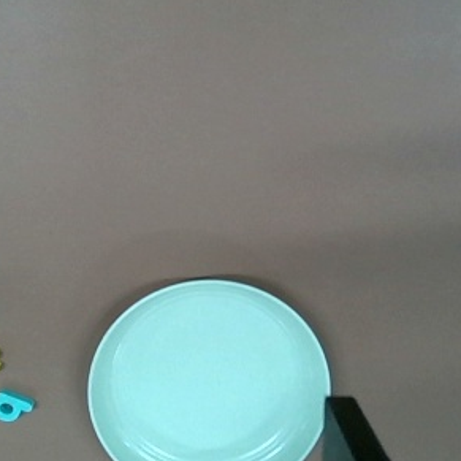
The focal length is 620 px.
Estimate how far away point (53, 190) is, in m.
0.492
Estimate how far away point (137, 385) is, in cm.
51.7
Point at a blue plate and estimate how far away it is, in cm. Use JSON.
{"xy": [208, 385], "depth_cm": 51.9}
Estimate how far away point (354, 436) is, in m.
0.126
